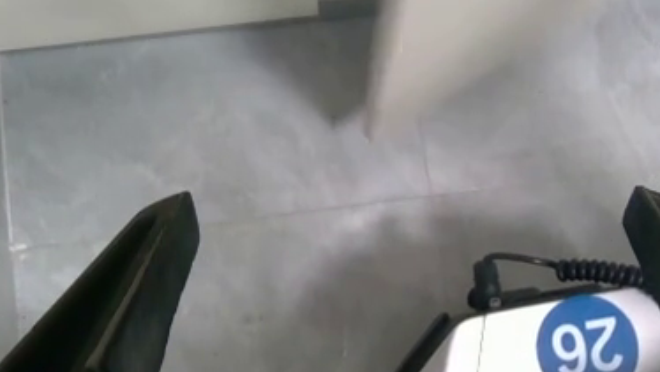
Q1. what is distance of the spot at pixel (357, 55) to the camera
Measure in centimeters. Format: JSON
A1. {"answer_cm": 77.8}

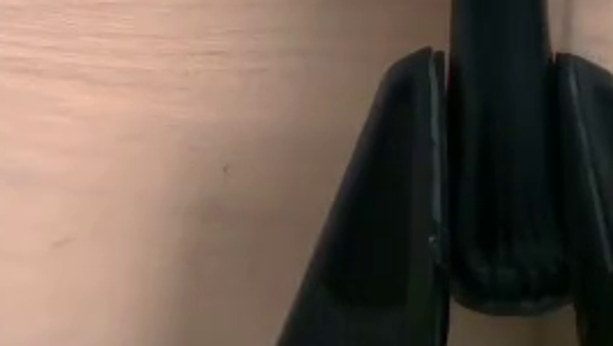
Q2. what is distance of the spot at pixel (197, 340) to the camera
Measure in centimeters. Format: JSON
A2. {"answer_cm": 13.1}

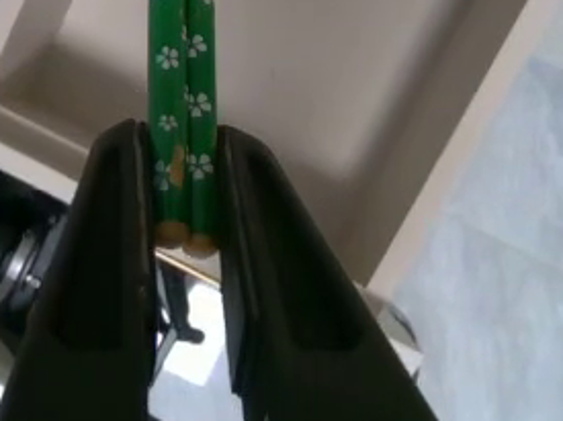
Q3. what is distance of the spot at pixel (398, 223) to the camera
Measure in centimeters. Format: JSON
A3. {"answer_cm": 50.5}

